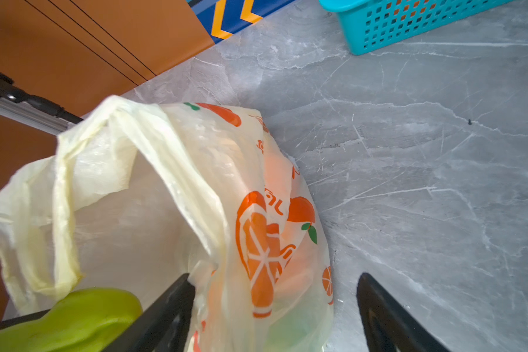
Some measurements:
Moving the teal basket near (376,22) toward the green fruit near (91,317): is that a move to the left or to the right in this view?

Left.

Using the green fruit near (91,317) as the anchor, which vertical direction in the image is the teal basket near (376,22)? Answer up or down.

Up.

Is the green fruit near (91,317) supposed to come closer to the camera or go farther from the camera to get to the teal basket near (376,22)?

Farther.

